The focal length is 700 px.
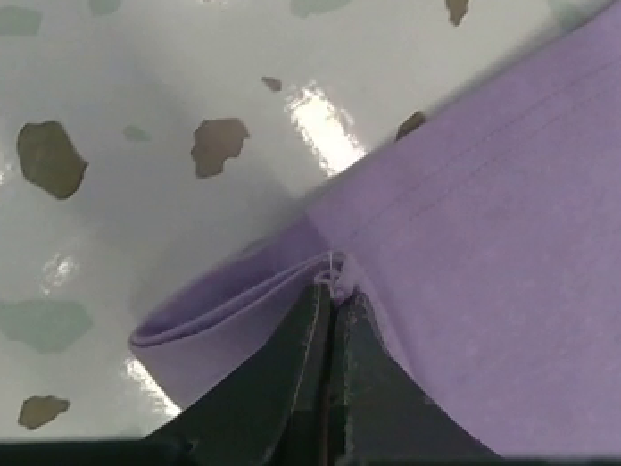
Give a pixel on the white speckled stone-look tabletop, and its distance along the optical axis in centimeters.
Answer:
(6, 22), 16.1 centimeters

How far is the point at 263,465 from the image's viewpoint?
0.211 feet

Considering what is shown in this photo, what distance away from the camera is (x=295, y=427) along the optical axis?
8.0 cm

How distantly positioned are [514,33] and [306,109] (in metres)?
0.060

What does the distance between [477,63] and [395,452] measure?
0.132 metres

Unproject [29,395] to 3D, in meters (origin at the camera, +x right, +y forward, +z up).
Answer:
(-0.070, 0.184, -0.040)

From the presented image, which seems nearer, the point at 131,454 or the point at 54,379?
the point at 131,454

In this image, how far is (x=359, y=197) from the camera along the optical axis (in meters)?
0.184

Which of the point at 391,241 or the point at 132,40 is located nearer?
the point at 132,40

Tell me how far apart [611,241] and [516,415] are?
0.195 ft

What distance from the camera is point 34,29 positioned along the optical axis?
0.531ft

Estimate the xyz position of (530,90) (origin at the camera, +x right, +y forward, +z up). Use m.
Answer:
(0.060, 0.183, 0.039)

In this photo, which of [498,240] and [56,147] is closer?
[56,147]

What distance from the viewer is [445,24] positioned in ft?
0.575

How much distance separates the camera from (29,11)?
6.33 inches

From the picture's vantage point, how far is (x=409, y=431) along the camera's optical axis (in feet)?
0.257

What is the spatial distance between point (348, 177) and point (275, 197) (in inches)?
0.78

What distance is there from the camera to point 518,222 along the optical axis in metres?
0.193
